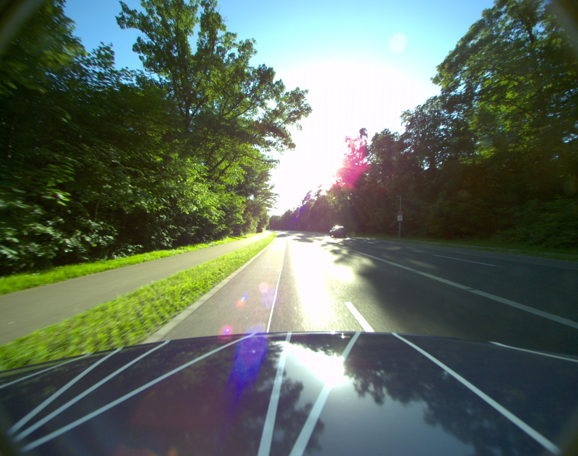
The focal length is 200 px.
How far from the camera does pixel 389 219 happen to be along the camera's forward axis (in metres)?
31.8

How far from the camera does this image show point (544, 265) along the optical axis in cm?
736

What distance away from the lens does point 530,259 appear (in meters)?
8.51

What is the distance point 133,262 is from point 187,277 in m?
4.77

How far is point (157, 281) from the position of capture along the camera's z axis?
22.4 feet

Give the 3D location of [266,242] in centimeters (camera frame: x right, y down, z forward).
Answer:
(-289, 143, 2465)

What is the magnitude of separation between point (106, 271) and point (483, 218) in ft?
88.3

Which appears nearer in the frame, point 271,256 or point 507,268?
point 507,268

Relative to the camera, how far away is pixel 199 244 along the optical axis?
17.9m

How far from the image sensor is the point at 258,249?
16.0 metres

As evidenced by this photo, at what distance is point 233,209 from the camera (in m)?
26.9

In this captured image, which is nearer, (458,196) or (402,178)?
(458,196)

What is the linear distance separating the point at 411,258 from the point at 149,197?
12.6m

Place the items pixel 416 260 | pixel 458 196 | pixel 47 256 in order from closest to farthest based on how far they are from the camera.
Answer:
pixel 47 256, pixel 416 260, pixel 458 196

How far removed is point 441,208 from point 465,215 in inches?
74.8

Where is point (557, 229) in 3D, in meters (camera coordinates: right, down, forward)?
(15.83, -0.03, 12.00)

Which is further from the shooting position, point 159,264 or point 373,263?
point 159,264

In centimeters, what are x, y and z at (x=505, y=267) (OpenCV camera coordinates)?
(776, 133, 732)

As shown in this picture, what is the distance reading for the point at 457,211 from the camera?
18.5 meters

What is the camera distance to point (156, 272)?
8105 mm

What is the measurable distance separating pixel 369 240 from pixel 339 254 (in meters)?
11.2

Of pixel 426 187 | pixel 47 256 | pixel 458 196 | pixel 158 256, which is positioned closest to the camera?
pixel 47 256

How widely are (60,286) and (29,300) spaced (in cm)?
136
